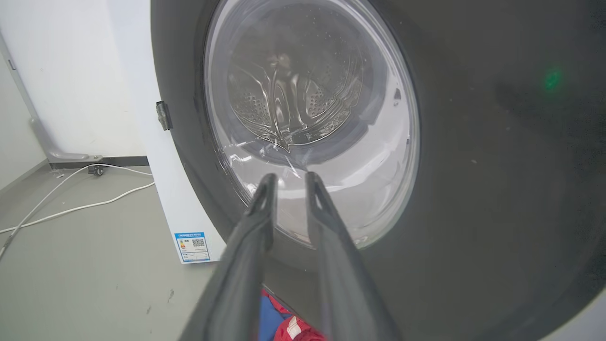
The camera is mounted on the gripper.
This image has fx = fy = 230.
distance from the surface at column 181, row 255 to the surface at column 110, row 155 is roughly seventy-five centimetres
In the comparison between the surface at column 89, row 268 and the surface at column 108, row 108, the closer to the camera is the surface at column 89, row 268.
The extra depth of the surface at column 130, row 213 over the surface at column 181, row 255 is twenty-two centimetres.
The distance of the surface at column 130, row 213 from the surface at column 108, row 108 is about forty-five centimetres.
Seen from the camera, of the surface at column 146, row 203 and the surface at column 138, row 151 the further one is the surface at column 138, row 151.
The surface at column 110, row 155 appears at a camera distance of one hundred three centimetres.
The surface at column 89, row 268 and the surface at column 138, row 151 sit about fifty-six centimetres from each other.
